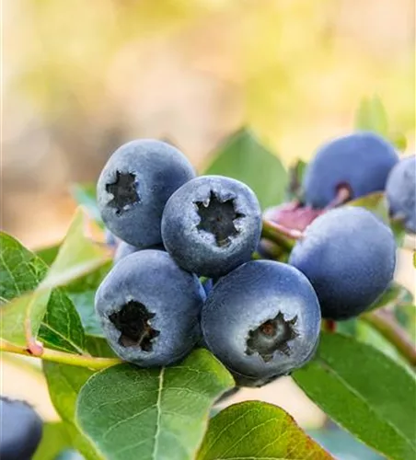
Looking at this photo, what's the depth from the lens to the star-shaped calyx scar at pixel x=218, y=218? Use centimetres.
Close to 18cm.

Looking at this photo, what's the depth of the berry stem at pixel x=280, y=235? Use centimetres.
Close to 21cm.

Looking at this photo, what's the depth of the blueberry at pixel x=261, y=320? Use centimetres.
Close to 18cm.

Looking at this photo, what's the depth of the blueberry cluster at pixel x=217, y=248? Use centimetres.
Close to 18cm.

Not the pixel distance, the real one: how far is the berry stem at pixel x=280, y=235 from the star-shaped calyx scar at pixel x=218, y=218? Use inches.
~1in

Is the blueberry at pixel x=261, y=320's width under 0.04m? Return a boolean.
True

